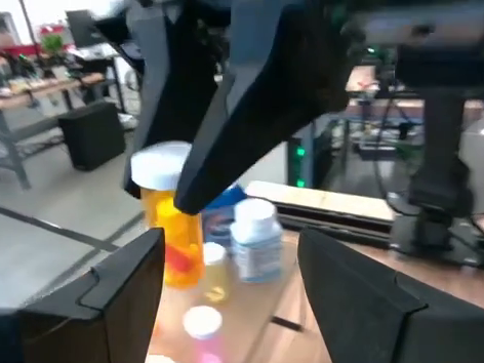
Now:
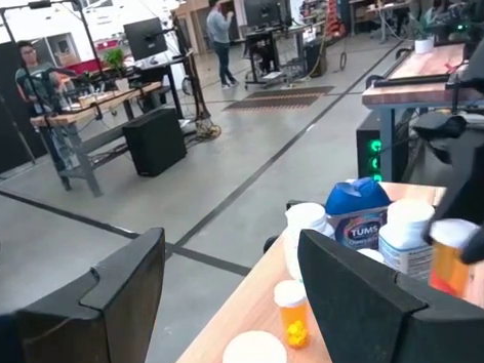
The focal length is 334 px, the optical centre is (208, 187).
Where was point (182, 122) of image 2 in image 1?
[123, 117]
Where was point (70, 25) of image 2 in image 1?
[5, 4]
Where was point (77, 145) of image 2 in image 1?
[5, 133]
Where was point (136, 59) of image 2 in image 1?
[78, 48]
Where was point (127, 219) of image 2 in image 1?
[58, 214]
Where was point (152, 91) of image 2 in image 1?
[94, 83]
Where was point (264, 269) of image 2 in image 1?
hidden
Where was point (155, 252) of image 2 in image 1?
on the gripper
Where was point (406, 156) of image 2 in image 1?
[329, 163]
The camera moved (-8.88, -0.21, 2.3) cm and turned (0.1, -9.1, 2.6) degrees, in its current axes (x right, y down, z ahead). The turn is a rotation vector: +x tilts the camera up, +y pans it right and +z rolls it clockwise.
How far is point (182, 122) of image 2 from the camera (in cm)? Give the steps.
Match in image 1: (123, 117)
Lens distortion: small
Without the rotation = (123, 117) rotated by (-0.1, 9.1, -2.6) degrees = (175, 122)
Disparity in x = 175 - 182 = -7 px, too small to triangulate
Estimated depth ~ 438.4 cm
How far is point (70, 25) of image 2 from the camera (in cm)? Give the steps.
Match in image 1: (5, 4)
Lens distortion: small
Without the rotation = (5, 4) rotated by (-0.1, 9.1, -2.6) degrees = (65, 27)
Disparity in x = 65 - 70 = -5 px, too small to triangulate
Estimated depth ~ 410.5 cm
